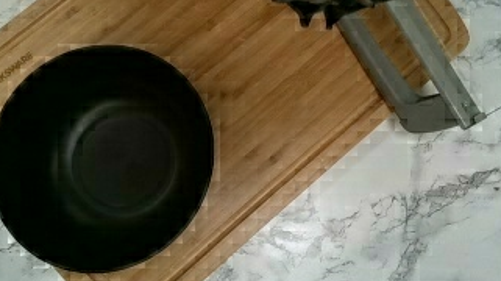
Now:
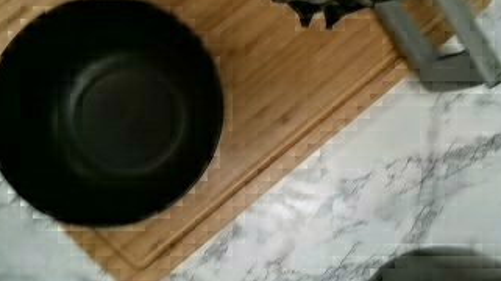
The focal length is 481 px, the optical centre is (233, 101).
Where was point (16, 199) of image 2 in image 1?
[15, 243]
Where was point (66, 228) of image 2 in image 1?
[64, 272]
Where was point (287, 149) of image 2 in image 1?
[277, 188]
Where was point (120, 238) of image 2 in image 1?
[120, 278]
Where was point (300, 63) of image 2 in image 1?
[287, 106]
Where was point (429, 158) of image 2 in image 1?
[413, 196]
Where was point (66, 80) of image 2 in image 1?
[65, 125]
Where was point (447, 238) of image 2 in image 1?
[433, 274]
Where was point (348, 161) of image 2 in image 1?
[336, 200]
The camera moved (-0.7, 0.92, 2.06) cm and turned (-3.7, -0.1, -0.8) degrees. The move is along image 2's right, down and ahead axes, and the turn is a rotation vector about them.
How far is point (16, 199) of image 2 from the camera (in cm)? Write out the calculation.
Same point in image 1: (15, 243)
Lens distortion: small
Corrected for the turn = (15, 243) rotated by (3.7, 0.1, 0.8) degrees = (18, 207)
Parallax in y = 207 - 199 = 8 px, too small to triangulate
Depth ≈ 41.6 cm
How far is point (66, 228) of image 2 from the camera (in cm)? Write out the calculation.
Same point in image 1: (64, 272)
Lens distortion: small
Corrected for the turn = (64, 272) rotated by (3.7, 0.1, 0.8) degrees = (66, 235)
Parallax in y = 235 - 228 = 7 px, too small to triangulate
Depth ≈ 39.6 cm
